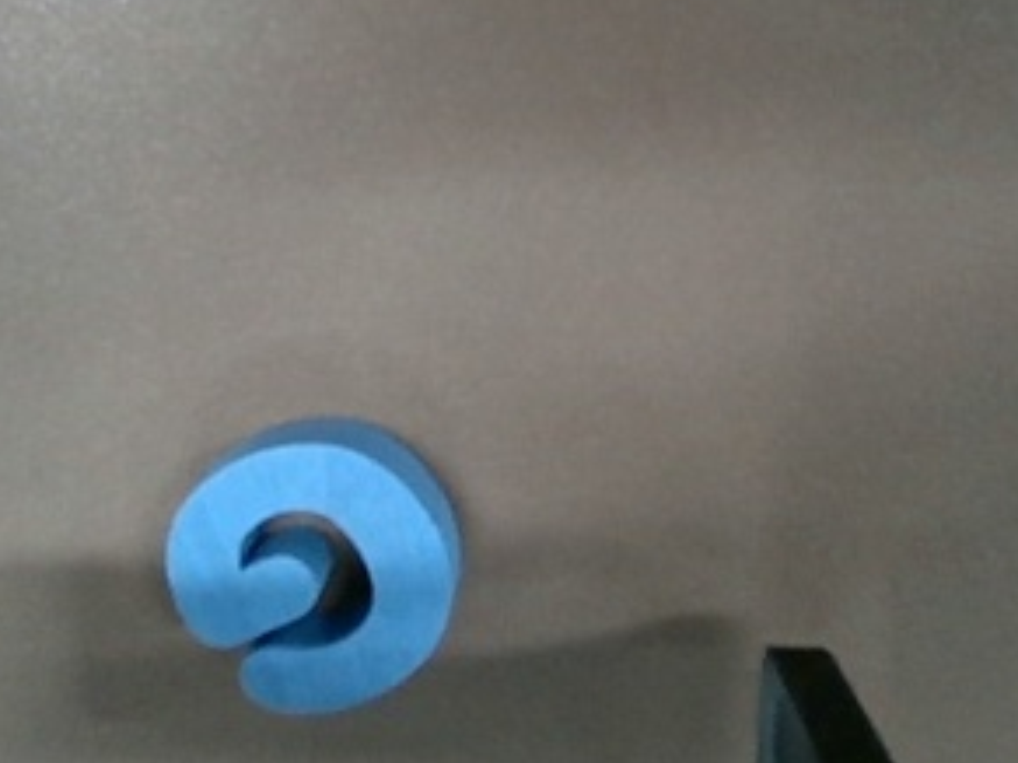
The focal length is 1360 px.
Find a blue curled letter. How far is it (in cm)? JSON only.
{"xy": [313, 565], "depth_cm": 15.3}
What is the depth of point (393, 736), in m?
0.162
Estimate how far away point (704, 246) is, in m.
0.147
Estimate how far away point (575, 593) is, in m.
0.156
